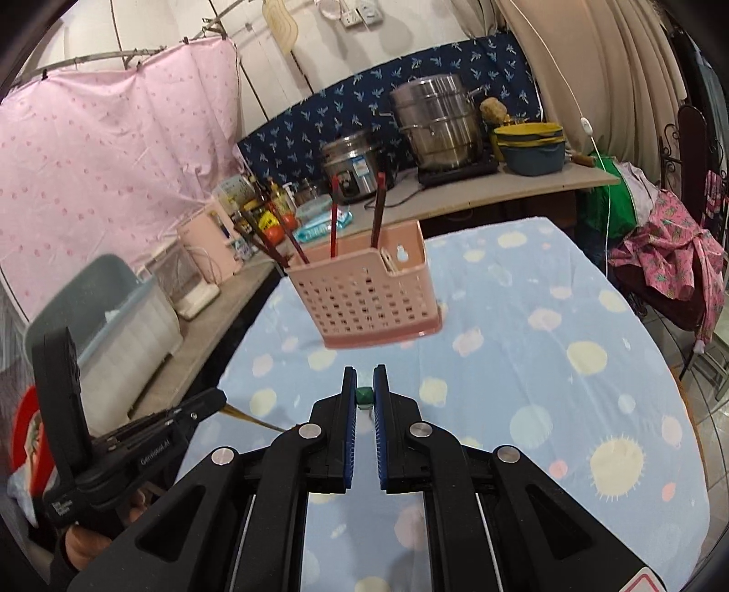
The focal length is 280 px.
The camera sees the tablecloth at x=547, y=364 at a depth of 10.7 inches.
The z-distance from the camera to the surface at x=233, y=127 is 43.6 inches.
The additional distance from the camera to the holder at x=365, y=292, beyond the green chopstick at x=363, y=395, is 9.7 inches.
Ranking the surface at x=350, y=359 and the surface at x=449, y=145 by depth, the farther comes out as the surface at x=449, y=145.
